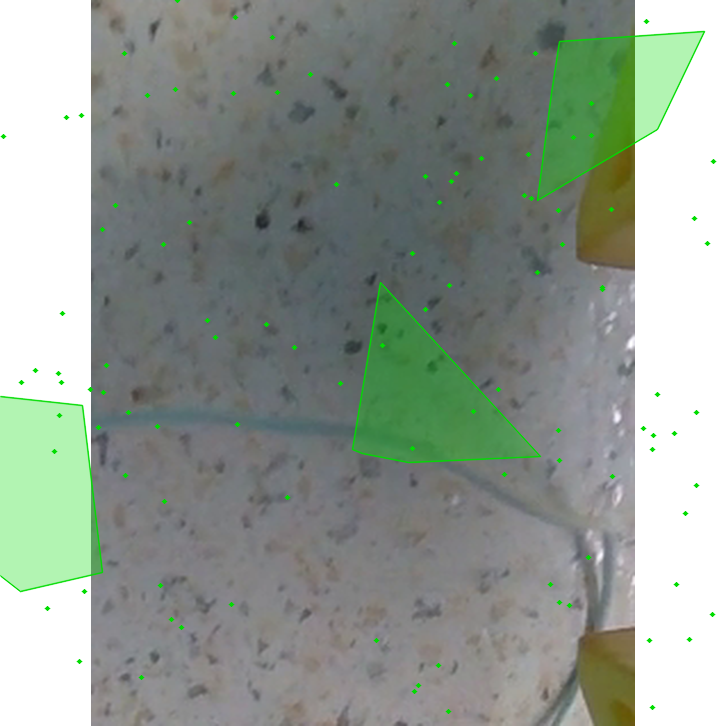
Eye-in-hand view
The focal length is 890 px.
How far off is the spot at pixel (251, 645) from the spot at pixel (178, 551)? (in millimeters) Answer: 19 mm
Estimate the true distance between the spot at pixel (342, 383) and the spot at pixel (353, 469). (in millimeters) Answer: 13 mm
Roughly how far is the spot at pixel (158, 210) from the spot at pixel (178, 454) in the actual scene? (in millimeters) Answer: 33 mm
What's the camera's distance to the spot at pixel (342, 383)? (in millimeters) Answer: 126 mm
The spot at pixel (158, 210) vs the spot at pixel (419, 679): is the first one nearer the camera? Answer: Yes
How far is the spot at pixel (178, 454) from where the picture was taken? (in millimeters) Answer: 124 mm
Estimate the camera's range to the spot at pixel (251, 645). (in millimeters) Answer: 132 mm
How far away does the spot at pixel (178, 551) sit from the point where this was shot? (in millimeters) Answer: 127 mm
